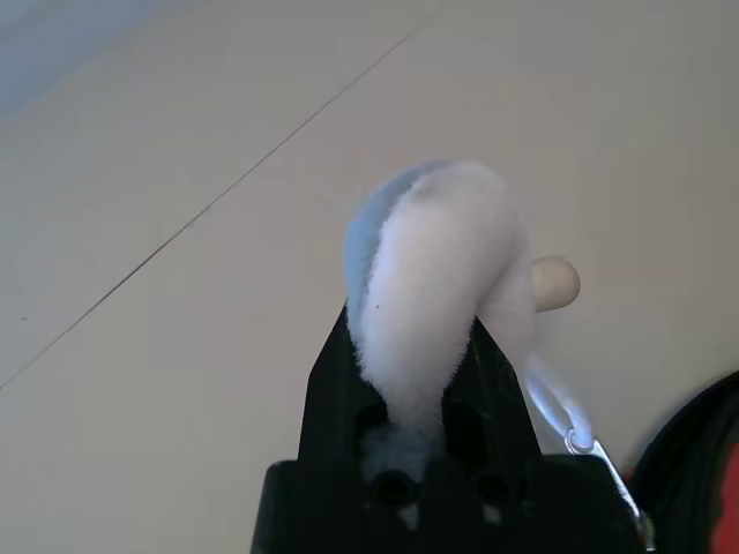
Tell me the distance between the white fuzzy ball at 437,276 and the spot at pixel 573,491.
4.5 centimetres
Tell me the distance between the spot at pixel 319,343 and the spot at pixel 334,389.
15.4 centimetres
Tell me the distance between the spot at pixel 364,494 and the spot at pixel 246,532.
15.4 centimetres
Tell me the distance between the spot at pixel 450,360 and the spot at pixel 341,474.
3.6 centimetres
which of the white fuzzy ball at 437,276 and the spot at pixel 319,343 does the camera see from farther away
The spot at pixel 319,343
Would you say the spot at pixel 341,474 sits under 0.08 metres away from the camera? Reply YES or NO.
YES
